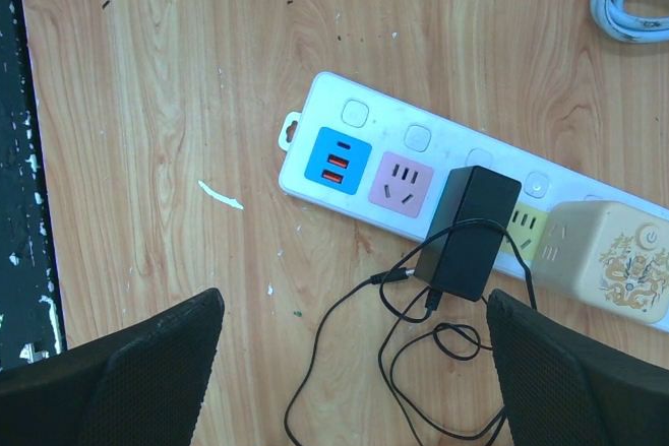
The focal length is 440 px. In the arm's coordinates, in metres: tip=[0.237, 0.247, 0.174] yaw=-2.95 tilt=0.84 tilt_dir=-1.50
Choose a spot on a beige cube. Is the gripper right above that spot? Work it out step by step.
Beige cube: pixel (610, 261)
Going straight down, the gripper lands at: (333, 262)
Offset right in the picture ≈ 0.141 m
Offset up in the picture ≈ 0.006 m
Picture right, in the arm's axes = (cos(yaw), sin(yaw)) = (cos(-2.95), sin(-2.95)) = (-0.982, -0.190)
Picture up, in the arm's axes = (-sin(yaw), cos(yaw)) = (0.190, -0.982)
Move = offset right × picture right + offset up × picture up = 0.141 × (-0.982, -0.190) + 0.006 × (0.190, -0.982) = (-0.137, -0.033) m
Goal = tip + move = (0.237, 0.247) + (-0.137, -0.033) = (0.100, 0.214) m
Distance to move = √((-0.137)² + (-0.033)²) = 0.141 m
Lined up (within 0.02 m)? 0.141 ≥ 0.02, so no
